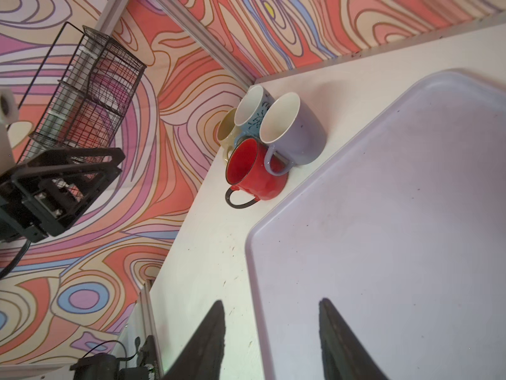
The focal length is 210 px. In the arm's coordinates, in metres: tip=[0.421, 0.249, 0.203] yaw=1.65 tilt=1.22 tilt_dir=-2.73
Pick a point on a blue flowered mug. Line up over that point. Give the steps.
Blue flowered mug: at (262, 97)
Where the gripper would land: (394, 331)
Gap right in the image ≈ -0.076 m
Gap up in the image ≈ 0.326 m
Image right, in the arm's axes = (cos(yaw), sin(yaw)) = (cos(1.65), sin(1.65)) = (-0.079, 0.997)
Image up, in the arm's axes = (-sin(yaw), cos(yaw)) = (-0.997, -0.079)
Move = gap right × image right + gap up × image up = -0.076 × (-0.079, 0.997) + 0.326 × (-0.997, -0.079) = (-0.319, -0.102) m
New position = tip + move = (0.421, 0.249) + (-0.319, -0.102) = (0.102, 0.147) m
Length of the move = √((-0.319)² + (-0.102)²) = 0.335 m
Lined up before moving (within 0.02 m)? 0.335 ≥ 0.02, so no
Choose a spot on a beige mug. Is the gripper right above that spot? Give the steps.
Beige mug: at (228, 137)
Where the gripper would land: (394, 331)
Gap right in the image ≈ -0.197 m
Gap up in the image ≈ 0.338 m
Image right, in the arm's axes = (cos(yaw), sin(yaw)) = (cos(1.65), sin(1.65)) = (-0.079, 0.997)
Image up, in the arm's axes = (-sin(yaw), cos(yaw)) = (-0.997, -0.079)
Move = gap right × image right + gap up × image up = -0.197 × (-0.079, 0.997) + 0.338 × (-0.997, -0.079) = (-0.321, -0.223) m
New position = tip + move = (0.421, 0.249) + (-0.321, -0.223) = (0.100, 0.026) m
Length of the move = √((-0.321)² + (-0.223)²) = 0.391 m
Lined up (within 0.02 m)? 0.391 ≥ 0.02, so no
